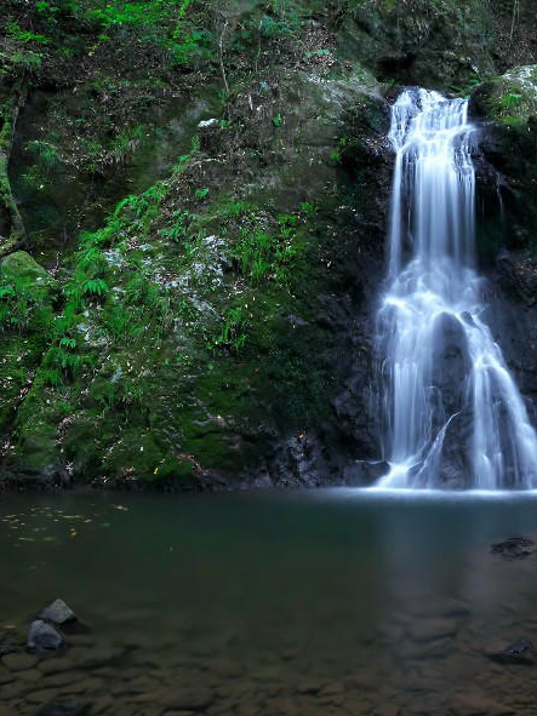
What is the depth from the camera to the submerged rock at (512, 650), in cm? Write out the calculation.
Opposite edges: (486, 654), (532, 654)
Actual size across the line of sight ≈ 31.3 cm
Apparent size = 532 - 486 = 46 px
Focal length ≈ 610 px
Distance = focal length * actual size / apparent size = 610 * 31.3 / 46 = 415.1 cm
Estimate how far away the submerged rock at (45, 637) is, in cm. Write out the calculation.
Opposite edges: (26, 637), (64, 637)
Actual size across the line of sight ≈ 25.5 cm
Apparent size = 64 - 26 = 38 px
Distance = focal length * actual size / apparent size = 610 * 25.5 / 38 = 409.3 cm
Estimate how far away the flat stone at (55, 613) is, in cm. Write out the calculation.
Opposite edges: (41, 620), (64, 600)
Actual size across the line of sight ≈ 22.6 cm
Apparent size = sqrt((64 - 41)^2 + (620 - 600)^2) = 30 px
Distance = focal length * actual size / apparent size = 610 * 22.6 / 30 = 459.5 cm
